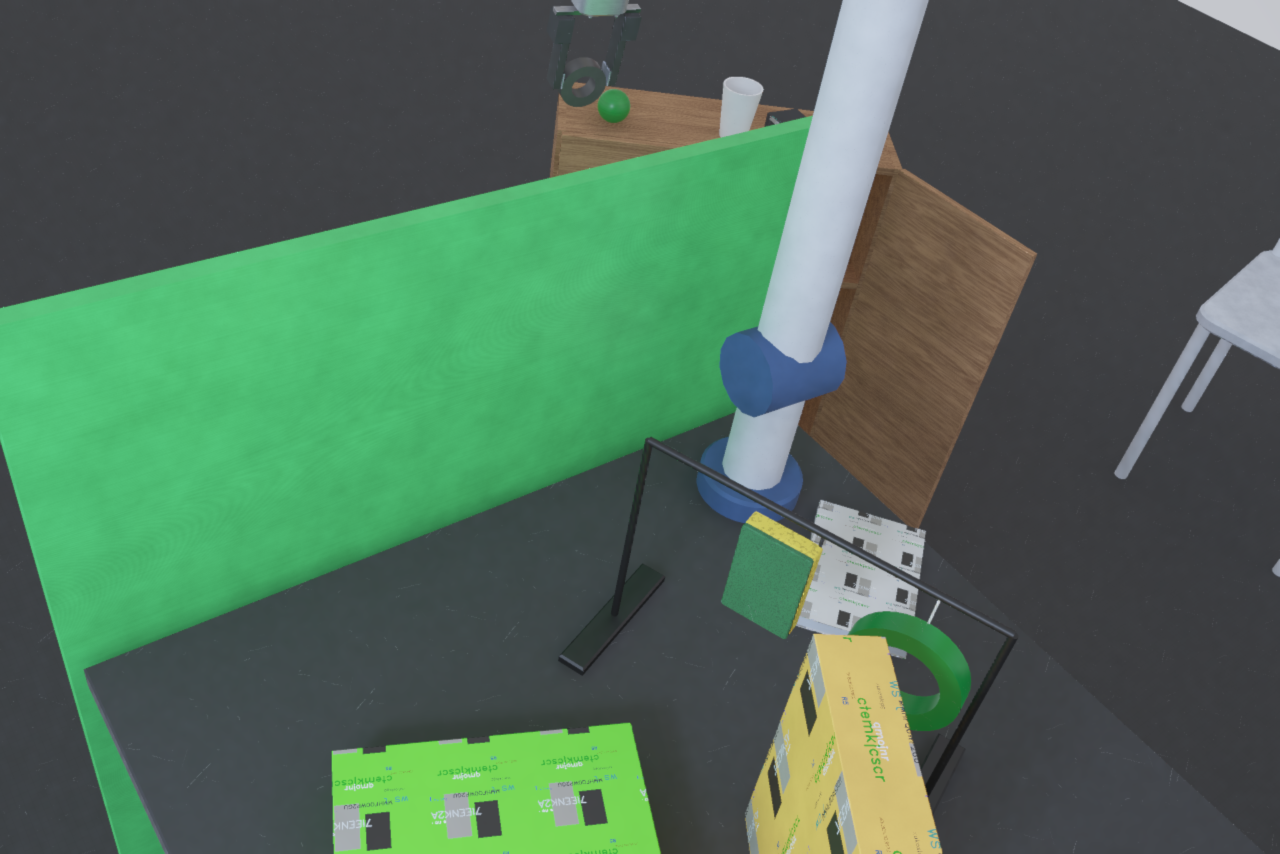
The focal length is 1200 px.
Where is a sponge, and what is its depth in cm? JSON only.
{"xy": [771, 574], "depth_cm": 106.3}
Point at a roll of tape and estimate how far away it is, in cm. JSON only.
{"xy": [589, 89], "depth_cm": 152.3}
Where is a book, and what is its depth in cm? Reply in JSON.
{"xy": [856, 579], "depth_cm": 133.5}
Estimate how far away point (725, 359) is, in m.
1.31
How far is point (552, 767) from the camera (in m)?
1.06
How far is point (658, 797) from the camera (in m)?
1.12
